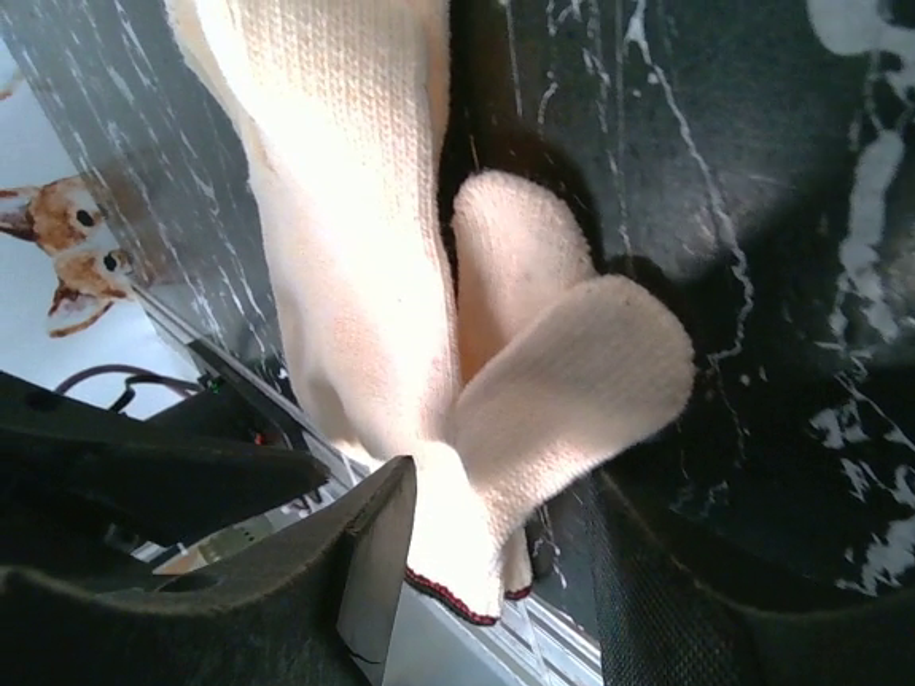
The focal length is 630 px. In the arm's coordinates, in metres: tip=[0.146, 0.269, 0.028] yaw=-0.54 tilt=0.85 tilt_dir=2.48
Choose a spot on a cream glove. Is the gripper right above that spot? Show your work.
Cream glove: at (330, 88)
Where the gripper would land: (499, 470)
Error right in the image ~ -0.035 m
Error up in the image ~ 0.079 m
Image right, in the arm's axes = (cos(yaw), sin(yaw)) = (cos(-0.54), sin(-0.54)) = (0.858, -0.514)
Image up, in the arm's axes = (-sin(yaw), cos(yaw)) = (0.514, 0.858)
Move = error right * image right + error up * image up = -0.035 * (0.858, -0.514) + 0.079 * (0.514, 0.858) = (0.011, 0.086) m
Goal = tip + move = (0.146, 0.269) + (0.011, 0.086) = (0.157, 0.355) m
Length of the move = sqrt(0.011**2 + 0.086**2) = 0.087 m
Lined up (within 0.02 m)? 0.087 >= 0.02, so no
